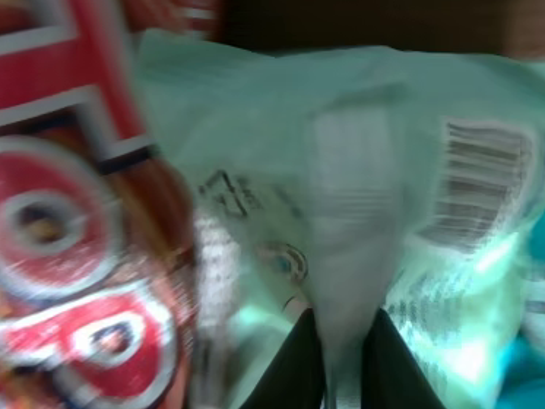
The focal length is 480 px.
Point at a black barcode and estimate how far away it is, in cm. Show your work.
Position in the image: (487, 151)
Edges: (461, 252), (493, 124)
Size in the image = sqrt((493 - 461)^2 + (252 - 124)^2) = 132 px
Actual size ≈ 2.6 cm
Distance = focal length * actual size / size in the image = 480 * 2.6 / 132 = 9.5 cm
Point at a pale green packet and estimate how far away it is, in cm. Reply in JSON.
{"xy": [506, 124], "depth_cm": 8.9}
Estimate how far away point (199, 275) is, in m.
0.09
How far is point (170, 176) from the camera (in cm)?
8.2
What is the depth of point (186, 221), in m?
0.09
